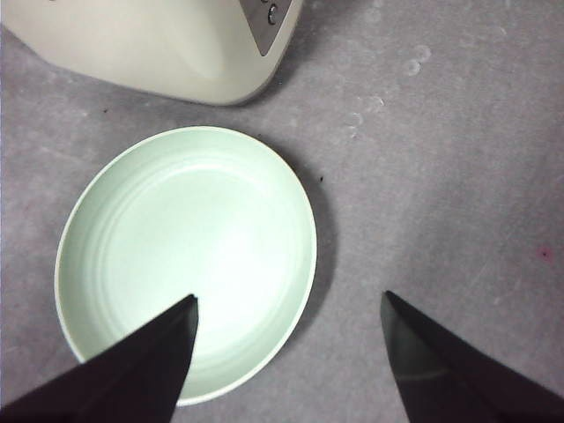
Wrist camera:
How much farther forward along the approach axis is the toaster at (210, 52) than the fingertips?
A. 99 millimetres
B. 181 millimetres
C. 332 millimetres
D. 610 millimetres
B

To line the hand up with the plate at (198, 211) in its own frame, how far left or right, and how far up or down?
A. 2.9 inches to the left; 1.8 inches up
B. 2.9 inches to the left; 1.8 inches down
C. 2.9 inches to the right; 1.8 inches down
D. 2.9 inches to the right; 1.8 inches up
B

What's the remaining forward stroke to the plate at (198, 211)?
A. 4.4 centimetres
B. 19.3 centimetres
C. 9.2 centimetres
B

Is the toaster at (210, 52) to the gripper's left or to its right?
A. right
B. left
B

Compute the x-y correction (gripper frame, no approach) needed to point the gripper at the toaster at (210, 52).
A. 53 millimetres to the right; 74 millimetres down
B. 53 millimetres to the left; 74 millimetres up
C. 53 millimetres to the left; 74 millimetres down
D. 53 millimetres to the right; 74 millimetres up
B

